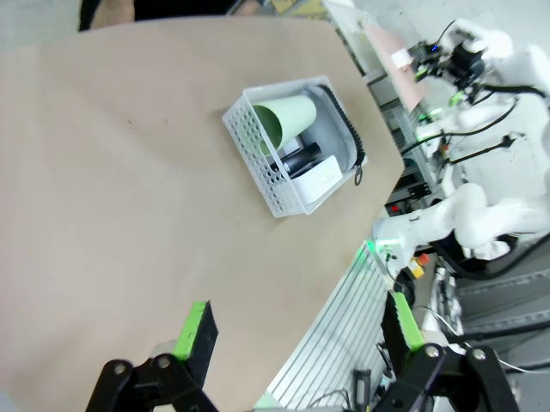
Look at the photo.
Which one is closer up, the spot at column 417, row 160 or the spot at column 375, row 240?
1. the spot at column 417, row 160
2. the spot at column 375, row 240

2

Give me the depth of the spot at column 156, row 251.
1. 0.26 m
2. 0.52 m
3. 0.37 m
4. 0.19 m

3

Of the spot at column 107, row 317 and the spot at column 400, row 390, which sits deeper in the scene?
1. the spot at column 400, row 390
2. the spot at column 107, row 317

2

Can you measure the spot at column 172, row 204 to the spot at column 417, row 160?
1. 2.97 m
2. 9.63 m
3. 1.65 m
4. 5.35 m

3

